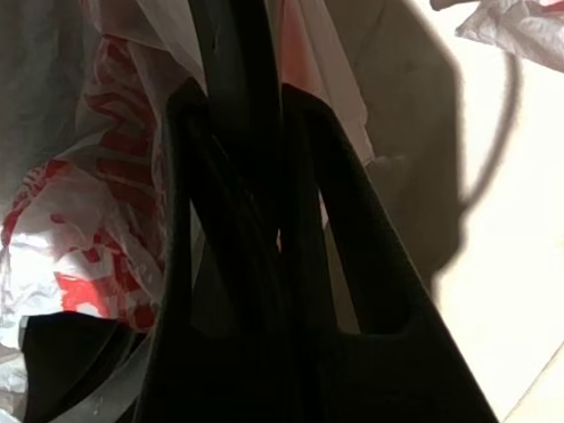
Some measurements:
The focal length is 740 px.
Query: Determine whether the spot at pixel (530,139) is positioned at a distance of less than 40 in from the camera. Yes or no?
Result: yes
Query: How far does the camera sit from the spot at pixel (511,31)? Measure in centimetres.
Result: 33.0 cm
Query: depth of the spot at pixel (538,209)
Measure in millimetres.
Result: 484 mm
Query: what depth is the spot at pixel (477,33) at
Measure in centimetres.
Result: 35.4 cm
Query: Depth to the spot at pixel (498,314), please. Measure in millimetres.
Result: 524 mm
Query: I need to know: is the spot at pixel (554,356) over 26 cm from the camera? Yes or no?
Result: yes
